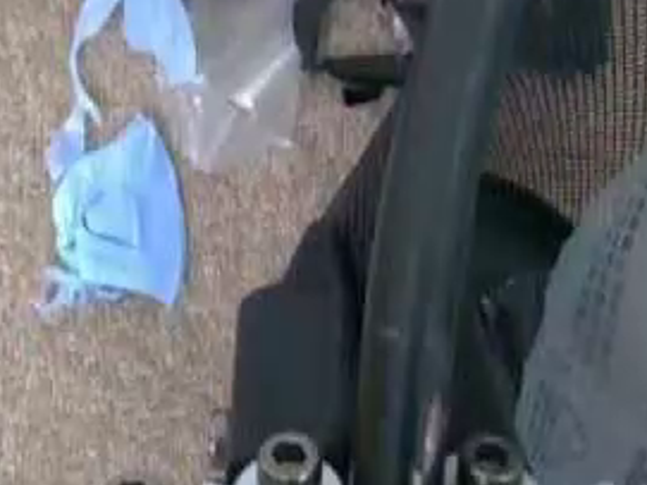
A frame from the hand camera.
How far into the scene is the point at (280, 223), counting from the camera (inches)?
roughly 13.5 in
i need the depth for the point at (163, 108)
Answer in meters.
roughly 0.336 m
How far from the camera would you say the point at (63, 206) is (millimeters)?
roughly 318 mm
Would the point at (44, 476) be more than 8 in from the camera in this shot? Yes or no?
yes
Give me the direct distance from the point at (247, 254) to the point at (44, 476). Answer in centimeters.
roughly 10.9 cm
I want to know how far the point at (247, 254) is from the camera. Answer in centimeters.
roughly 33.8 cm
